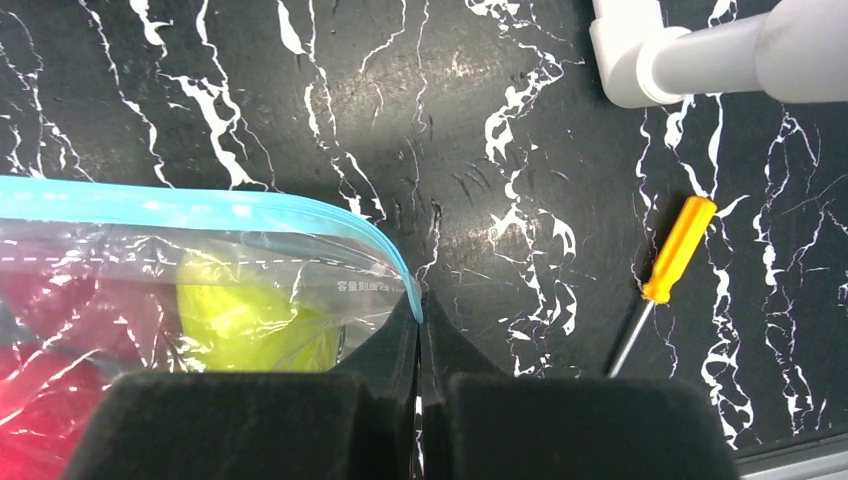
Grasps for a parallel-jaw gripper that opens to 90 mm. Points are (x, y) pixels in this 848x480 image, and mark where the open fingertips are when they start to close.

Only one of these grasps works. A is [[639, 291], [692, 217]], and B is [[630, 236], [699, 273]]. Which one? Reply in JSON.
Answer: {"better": "B", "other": "too_narrow"}

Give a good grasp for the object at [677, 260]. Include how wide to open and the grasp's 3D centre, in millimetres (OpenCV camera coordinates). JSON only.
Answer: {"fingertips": [[626, 278], [674, 292]], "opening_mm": 35, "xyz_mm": [145, 26, 276]}

